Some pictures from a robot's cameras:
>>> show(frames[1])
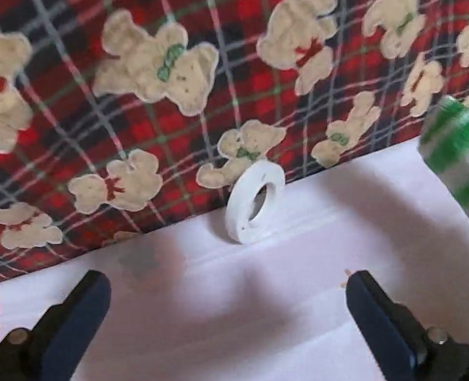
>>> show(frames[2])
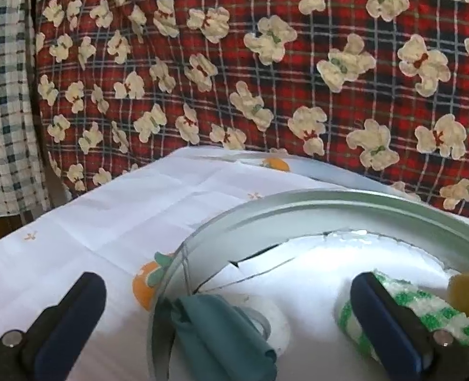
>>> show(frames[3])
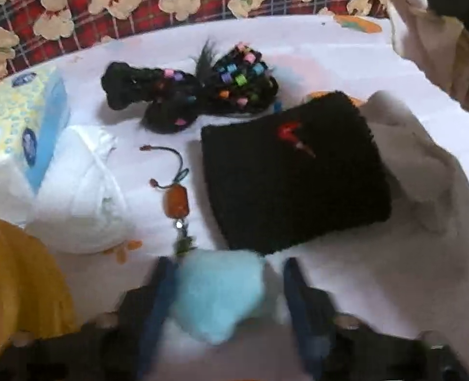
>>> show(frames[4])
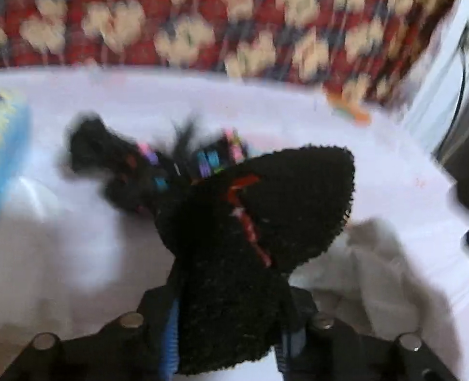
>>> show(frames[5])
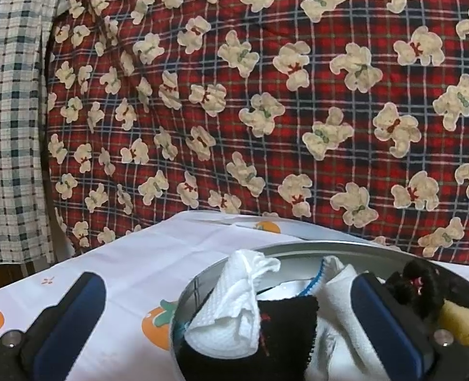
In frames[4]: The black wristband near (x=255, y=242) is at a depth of 0.089 m.
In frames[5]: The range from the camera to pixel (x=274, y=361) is 0.163 m.
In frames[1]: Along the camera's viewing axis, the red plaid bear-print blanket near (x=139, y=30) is 0.128 m out.
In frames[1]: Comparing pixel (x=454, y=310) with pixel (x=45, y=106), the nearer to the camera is pixel (x=45, y=106).
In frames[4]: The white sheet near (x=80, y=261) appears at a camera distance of 0.146 m.
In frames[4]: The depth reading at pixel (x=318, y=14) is 0.373 m.
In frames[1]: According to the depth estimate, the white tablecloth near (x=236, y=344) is 0.178 m from the camera.
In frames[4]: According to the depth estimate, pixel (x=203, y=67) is 0.395 m from the camera.
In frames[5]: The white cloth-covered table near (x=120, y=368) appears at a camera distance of 0.196 m.
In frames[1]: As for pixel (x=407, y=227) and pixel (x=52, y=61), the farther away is pixel (x=407, y=227).
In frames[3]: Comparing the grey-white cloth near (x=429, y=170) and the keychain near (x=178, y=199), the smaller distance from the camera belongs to the grey-white cloth.
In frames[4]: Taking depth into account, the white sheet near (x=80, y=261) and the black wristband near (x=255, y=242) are 0.111 m apart.
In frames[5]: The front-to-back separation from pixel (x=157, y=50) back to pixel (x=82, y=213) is 0.213 m.
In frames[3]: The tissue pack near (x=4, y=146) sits 0.121 m from the camera.
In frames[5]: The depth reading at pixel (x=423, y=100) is 0.334 m.
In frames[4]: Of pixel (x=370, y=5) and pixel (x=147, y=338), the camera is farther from pixel (x=370, y=5).
